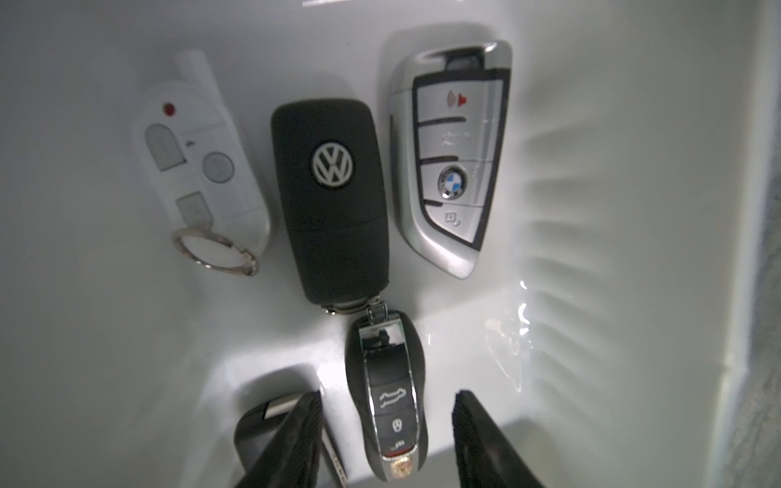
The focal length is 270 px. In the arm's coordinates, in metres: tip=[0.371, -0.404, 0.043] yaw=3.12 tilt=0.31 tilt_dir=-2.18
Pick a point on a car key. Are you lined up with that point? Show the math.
Car key: at (387, 405)
Going straight down, the gripper lands at: (383, 390)
Error right in the picture ≈ 0.001 m
Error up in the picture ≈ -0.006 m
Picture right, in the arm's axes = (cos(yaw), sin(yaw)) = (cos(3.12), sin(3.12)) = (-1.000, 0.022)
Picture up, in the arm's axes = (-sin(yaw), cos(yaw)) = (-0.022, -1.000)
Move = error right * picture right + error up * picture up = 0.001 * (-1.000, 0.022) + (-0.006) * (-0.022, -1.000) = (-0.001, 0.006) m
Goal = tip + move = (0.371, -0.404) + (-0.001, 0.006) = (0.370, -0.398) m
Distance to move = sqrt((-0.001)^2 + 0.006^2) = 0.006 m
Lined up (within 0.02 m)? 0.006 < 0.02, so yes
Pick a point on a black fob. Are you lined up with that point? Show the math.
Black fob: at (334, 202)
Going straight down, the gripper lands at: (383, 390)
Error right in the picture ≈ -0.015 m
Error up in the picture ≈ 0.064 m
Picture right, in the arm's axes = (cos(yaw), sin(yaw)) = (cos(3.12), sin(3.12)) = (-1.000, 0.022)
Picture up, in the arm's axes = (-sin(yaw), cos(yaw)) = (-0.022, -1.000)
Move = error right * picture right + error up * picture up = -0.015 * (-1.000, 0.022) + 0.064 * (-0.022, -1.000) = (0.014, -0.064) m
Goal = tip + move = (0.371, -0.404) + (0.014, -0.064) = (0.385, -0.468) m
Distance to move = sqrt(0.014^2 + (-0.064)^2) = 0.066 m
Lined up (within 0.02 m)? 0.066 >= 0.02, so no
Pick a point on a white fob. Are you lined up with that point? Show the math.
White fob: at (198, 169)
Going straight down, the gripper lands at: (383, 390)
Error right in the picture ≈ -0.061 m
Error up in the picture ≈ 0.074 m
Picture right, in the arm's axes = (cos(yaw), sin(yaw)) = (cos(3.12), sin(3.12)) = (-1.000, 0.022)
Picture up, in the arm's axes = (-sin(yaw), cos(yaw)) = (-0.022, -1.000)
Move = error right * picture right + error up * picture up = -0.061 * (-1.000, 0.022) + 0.074 * (-0.022, -1.000) = (0.059, -0.075) m
Goal = tip + move = (0.371, -0.404) + (0.059, -0.075) = (0.430, -0.479) m
Distance to move = sqrt(0.059^2 + (-0.075)^2) = 0.095 m
Lined up (within 0.02 m)? 0.095 >= 0.02, so no
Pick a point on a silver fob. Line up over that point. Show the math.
Silver fob: at (452, 161)
Going straight down, the gripper lands at: (383, 390)
Error right in the picture ≈ 0.025 m
Error up in the picture ≈ 0.077 m
Picture right, in the arm's axes = (cos(yaw), sin(yaw)) = (cos(3.12), sin(3.12)) = (-1.000, 0.022)
Picture up, in the arm's axes = (-sin(yaw), cos(yaw)) = (-0.022, -1.000)
Move = error right * picture right + error up * picture up = 0.025 * (-1.000, 0.022) + 0.077 * (-0.022, -1.000) = (-0.027, -0.076) m
Goal = tip + move = (0.371, -0.404) + (-0.027, -0.076) = (0.344, -0.480) m
Distance to move = sqrt((-0.027)^2 + (-0.076)^2) = 0.081 m
Lined up already (within 0.02 m)? 0.081 >= 0.02, so no
